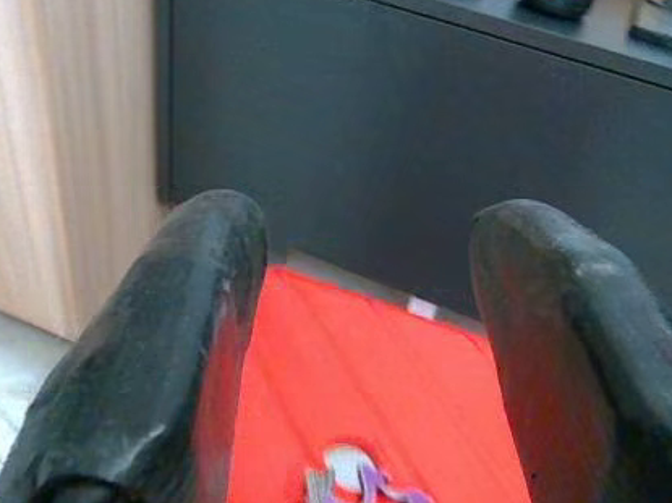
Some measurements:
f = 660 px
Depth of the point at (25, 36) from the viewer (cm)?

56.8

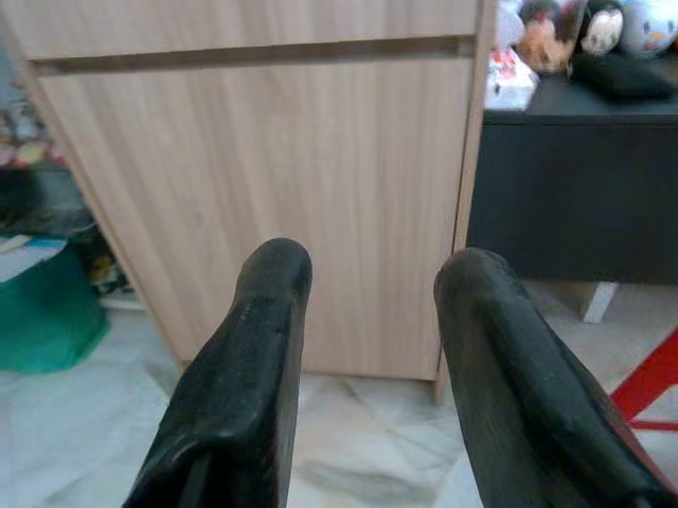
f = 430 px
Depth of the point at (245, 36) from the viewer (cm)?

47.5

